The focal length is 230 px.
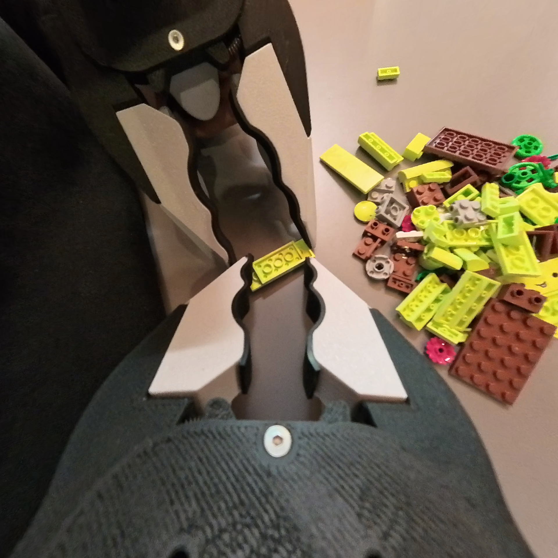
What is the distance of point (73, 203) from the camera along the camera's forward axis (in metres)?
0.139

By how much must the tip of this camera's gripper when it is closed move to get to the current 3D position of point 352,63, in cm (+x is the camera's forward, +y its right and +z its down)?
(4.8, 6.3, -17.1)

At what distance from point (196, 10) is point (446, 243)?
0.519ft

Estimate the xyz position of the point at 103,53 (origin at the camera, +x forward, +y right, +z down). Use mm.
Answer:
(92, -69, -89)

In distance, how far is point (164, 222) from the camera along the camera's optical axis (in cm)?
17.8

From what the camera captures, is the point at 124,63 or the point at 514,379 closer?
the point at 124,63

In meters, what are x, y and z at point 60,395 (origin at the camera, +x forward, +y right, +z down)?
(0.104, -0.098, 0.052)

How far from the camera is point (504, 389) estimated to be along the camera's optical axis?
0.409 feet

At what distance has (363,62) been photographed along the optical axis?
200 mm

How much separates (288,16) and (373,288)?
0.140 m

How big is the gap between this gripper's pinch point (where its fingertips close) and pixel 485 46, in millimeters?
247

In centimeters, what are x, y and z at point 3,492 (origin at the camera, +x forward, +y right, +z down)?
(8.5, -10.1, 7.8)

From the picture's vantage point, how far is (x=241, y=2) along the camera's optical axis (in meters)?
0.093

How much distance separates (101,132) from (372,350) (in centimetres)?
14.4

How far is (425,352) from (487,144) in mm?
146

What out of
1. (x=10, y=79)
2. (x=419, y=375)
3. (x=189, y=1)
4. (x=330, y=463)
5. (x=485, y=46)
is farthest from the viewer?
(x=485, y=46)

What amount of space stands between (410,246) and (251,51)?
129 mm

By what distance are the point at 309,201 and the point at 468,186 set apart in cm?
9.8

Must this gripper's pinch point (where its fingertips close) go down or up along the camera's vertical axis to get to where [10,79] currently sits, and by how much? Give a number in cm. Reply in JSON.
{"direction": "up", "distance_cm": 9.0}

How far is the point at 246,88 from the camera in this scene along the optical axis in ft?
0.353

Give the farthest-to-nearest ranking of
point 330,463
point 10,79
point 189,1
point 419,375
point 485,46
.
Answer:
point 485,46 > point 10,79 > point 189,1 > point 419,375 > point 330,463

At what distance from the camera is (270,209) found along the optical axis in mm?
172

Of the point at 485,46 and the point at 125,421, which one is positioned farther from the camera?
the point at 485,46

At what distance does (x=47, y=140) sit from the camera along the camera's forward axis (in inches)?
5.33

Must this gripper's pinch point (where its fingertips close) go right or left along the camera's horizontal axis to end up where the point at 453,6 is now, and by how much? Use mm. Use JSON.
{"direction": "right", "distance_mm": 154}

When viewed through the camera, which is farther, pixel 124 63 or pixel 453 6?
pixel 453 6

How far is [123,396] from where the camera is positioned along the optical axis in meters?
0.062
